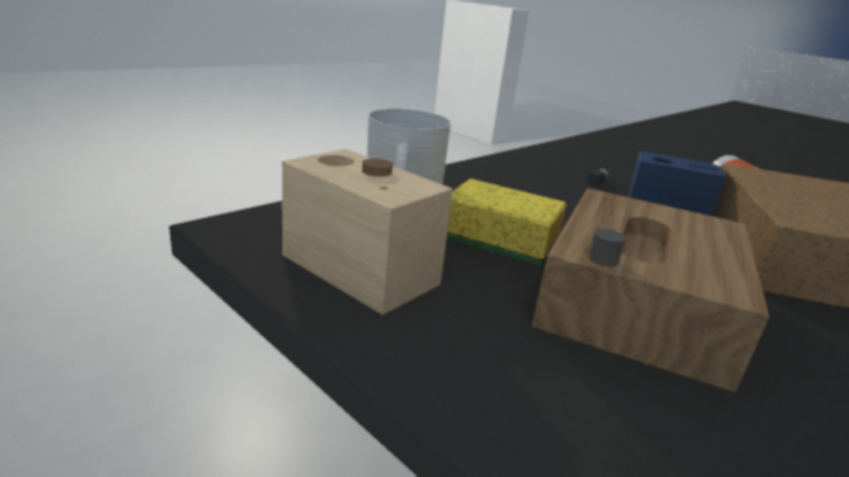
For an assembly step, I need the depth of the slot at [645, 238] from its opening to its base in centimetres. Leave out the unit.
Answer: 1.4
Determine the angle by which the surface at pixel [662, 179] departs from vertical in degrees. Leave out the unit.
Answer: 0
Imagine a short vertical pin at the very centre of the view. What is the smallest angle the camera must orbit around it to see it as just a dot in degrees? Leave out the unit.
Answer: 65
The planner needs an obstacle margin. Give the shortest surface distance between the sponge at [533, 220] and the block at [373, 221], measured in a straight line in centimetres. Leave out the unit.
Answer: 6.1
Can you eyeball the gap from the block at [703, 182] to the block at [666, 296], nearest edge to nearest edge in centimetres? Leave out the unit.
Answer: 11.2
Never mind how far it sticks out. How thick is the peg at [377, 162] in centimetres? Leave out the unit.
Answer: 2.1
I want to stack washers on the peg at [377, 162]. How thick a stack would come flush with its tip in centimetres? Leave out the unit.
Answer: 0.7
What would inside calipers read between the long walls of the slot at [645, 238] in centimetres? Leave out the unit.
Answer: 3.0
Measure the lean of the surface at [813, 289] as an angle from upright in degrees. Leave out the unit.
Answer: 0
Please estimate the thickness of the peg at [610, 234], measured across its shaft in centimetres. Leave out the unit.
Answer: 1.9
